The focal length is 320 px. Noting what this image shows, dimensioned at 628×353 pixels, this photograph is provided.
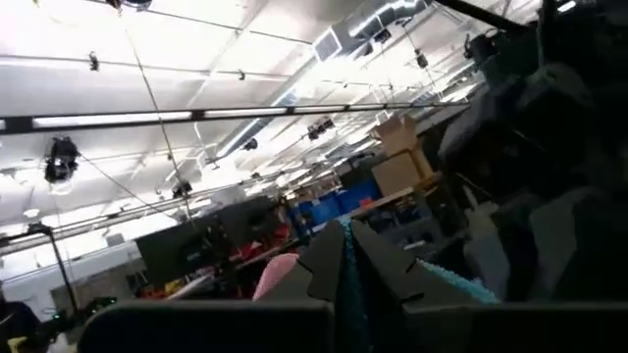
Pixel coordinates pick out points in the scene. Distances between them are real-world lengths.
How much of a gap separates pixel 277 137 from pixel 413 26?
2.705 metres

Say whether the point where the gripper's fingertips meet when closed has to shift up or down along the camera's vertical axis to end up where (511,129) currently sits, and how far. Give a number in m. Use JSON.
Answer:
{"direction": "up", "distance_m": 0.045}

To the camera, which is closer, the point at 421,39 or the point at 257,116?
the point at 257,116

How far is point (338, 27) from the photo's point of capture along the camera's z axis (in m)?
3.975

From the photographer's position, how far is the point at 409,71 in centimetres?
528.2

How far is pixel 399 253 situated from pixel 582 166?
137 millimetres

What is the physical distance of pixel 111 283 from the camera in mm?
3949

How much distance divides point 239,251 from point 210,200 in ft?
7.365

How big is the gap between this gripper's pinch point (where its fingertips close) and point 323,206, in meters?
3.401

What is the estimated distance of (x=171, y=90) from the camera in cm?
384.3

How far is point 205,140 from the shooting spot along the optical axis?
4.949 meters

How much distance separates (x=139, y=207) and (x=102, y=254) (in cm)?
85.2

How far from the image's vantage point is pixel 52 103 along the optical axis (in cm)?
316.6

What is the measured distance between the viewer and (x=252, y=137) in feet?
16.007

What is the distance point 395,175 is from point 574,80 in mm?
2936

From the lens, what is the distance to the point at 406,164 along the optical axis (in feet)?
9.928

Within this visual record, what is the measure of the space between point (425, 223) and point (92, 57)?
11.683ft

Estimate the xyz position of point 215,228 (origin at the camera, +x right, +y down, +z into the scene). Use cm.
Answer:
(-90.4, 43.9, 282.7)

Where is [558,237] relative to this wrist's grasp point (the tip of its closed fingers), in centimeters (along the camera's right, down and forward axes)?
(9.6, 0.6, 2.8)

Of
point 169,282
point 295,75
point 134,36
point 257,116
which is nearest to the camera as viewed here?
point 169,282

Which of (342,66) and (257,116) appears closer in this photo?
(257,116)

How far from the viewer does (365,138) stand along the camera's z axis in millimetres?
5136

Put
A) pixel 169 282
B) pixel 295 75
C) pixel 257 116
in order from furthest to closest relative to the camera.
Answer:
pixel 295 75 → pixel 257 116 → pixel 169 282

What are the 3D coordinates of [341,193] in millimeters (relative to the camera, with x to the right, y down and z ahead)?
(266, 148, 3383)

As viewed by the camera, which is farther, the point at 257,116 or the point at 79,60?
the point at 257,116

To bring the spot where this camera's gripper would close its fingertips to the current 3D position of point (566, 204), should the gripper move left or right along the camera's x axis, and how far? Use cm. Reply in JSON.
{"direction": "right", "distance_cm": 10.2}

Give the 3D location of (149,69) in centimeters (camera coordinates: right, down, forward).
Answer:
(-180.7, -119.5, 340.5)
